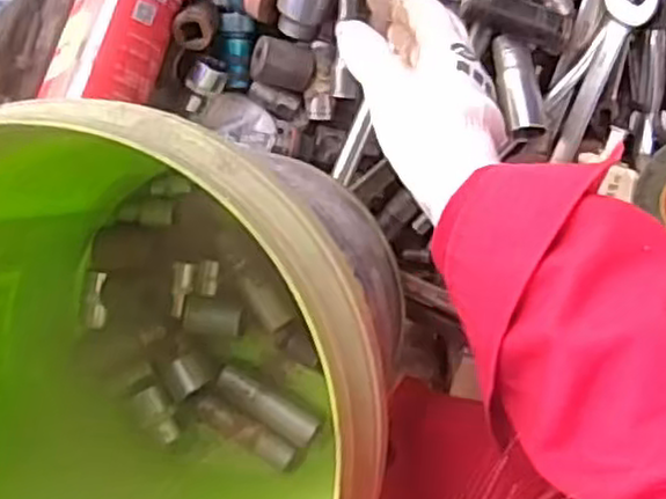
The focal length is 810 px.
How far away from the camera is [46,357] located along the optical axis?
0.559m

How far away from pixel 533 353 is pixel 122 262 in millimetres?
306

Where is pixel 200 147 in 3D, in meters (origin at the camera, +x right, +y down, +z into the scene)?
(-0.052, -0.042, 0.339)

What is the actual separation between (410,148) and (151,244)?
0.226m

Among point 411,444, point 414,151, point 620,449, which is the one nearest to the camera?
point 620,449

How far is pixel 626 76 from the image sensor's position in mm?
578

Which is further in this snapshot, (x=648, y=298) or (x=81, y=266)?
(x=81, y=266)

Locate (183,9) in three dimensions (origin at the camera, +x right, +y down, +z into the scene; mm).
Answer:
(-104, -169, 575)

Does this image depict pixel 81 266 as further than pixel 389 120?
Yes

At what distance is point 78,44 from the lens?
0.546 m

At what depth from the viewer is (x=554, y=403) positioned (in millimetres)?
383

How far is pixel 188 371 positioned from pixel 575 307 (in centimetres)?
29.5

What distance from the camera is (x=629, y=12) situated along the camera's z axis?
0.528 m

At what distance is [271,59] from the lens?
0.590 m

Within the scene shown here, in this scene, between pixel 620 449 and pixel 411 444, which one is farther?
pixel 411 444

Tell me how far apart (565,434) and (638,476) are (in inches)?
1.44

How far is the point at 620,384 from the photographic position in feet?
1.205

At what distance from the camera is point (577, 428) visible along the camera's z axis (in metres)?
0.378

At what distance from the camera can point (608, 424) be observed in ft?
1.214

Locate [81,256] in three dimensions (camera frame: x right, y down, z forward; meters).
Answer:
(-0.165, 0.002, 0.582)

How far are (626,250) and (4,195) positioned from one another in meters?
0.316

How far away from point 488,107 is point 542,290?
0.105 meters

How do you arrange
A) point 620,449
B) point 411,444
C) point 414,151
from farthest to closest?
1. point 411,444
2. point 414,151
3. point 620,449
